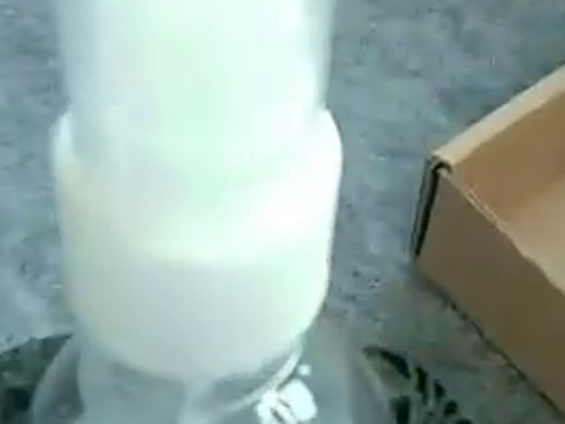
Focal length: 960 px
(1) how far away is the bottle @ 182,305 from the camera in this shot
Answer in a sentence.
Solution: The bottle @ 182,305 appears at a camera distance of 7.7cm.
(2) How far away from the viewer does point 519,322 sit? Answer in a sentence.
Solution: The range from the camera to point 519,322 is 21.3cm.
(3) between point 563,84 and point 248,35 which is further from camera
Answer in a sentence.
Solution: As for point 563,84 and point 248,35, the farther away is point 563,84.
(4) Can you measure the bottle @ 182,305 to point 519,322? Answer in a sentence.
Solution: The estimated distance from point 519,322 to the bottle @ 182,305 is 14.9cm.
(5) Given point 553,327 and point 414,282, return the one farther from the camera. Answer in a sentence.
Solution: Of point 553,327 and point 414,282, the camera is farther from point 414,282.
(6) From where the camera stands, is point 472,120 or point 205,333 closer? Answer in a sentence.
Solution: Comparing how far point 472,120 and point 205,333 are from the camera, the nearer is point 205,333.
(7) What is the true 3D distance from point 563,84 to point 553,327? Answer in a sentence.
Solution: The segment joining point 563,84 and point 553,327 has a length of 5.7cm.
